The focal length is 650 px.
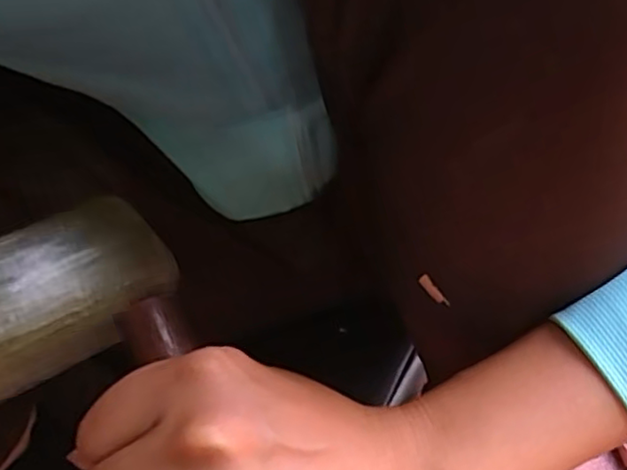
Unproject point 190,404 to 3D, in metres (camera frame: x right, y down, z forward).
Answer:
(-0.030, 0.044, 0.171)

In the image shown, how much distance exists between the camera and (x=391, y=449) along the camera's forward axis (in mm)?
183

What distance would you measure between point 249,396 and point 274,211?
0.220 metres

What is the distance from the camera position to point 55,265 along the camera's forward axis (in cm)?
20.7

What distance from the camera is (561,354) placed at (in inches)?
7.30

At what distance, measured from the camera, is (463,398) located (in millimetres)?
191

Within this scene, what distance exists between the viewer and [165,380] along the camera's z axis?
182 mm

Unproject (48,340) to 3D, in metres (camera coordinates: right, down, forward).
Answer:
(-0.070, 0.031, 0.198)

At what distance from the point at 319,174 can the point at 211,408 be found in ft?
0.728

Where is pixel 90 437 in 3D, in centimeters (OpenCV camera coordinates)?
(-5.9, 5.6, 19.0)

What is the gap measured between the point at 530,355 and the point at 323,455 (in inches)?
2.73

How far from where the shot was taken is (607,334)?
0.597 feet

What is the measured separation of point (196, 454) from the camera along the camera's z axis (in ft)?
0.532

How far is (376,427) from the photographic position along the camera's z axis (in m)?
0.187

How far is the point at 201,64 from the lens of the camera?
269 millimetres
